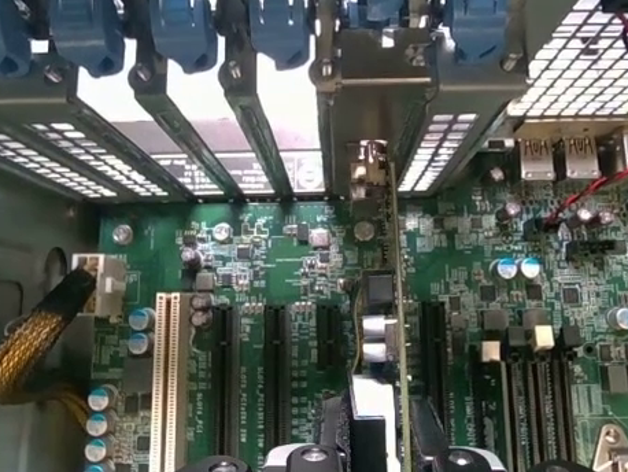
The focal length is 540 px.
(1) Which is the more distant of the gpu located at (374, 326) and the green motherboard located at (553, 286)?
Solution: The green motherboard.
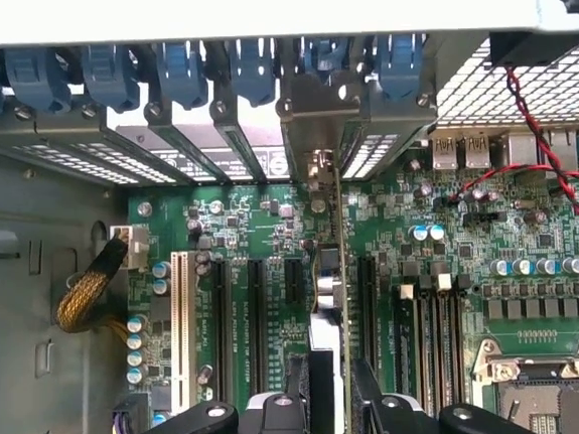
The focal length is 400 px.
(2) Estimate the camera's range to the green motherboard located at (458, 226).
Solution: 22.4cm.
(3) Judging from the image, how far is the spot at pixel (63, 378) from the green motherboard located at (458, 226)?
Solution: 21.4cm.
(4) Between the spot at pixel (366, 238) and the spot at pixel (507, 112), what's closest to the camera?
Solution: The spot at pixel (507, 112).
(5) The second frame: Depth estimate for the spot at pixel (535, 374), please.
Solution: 21.4cm.
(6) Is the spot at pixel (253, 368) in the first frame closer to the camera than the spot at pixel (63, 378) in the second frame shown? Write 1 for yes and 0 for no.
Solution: 0
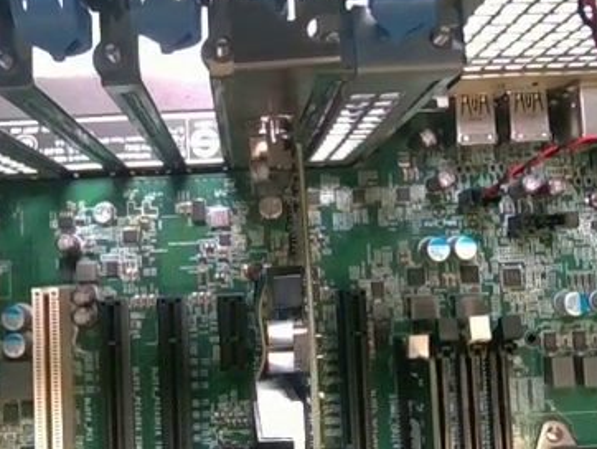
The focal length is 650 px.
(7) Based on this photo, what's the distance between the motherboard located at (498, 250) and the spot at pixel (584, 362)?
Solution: 4.7cm.
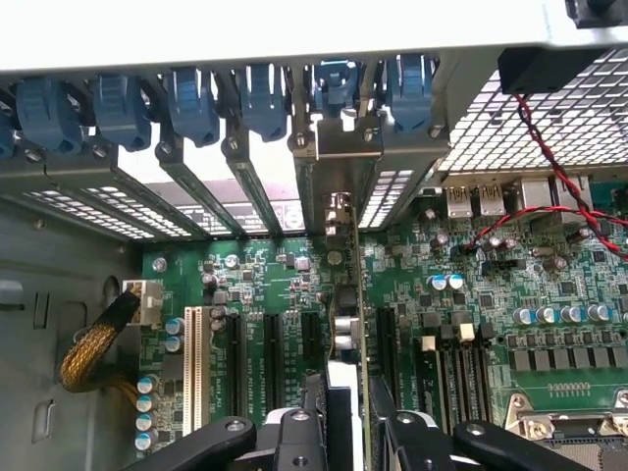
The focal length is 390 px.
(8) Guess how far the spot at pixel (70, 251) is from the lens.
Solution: 16.9cm.
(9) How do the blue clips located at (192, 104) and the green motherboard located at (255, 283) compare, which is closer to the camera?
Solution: The blue clips.
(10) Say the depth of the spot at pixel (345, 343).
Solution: 14.3cm.
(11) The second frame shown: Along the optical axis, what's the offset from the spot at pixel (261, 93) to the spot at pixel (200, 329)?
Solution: 11.1cm.
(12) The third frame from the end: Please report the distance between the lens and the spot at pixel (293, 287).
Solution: 22.1cm.
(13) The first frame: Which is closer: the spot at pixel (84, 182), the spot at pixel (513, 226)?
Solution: The spot at pixel (84, 182).
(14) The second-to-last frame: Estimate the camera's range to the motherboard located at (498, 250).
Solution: 23.3cm.
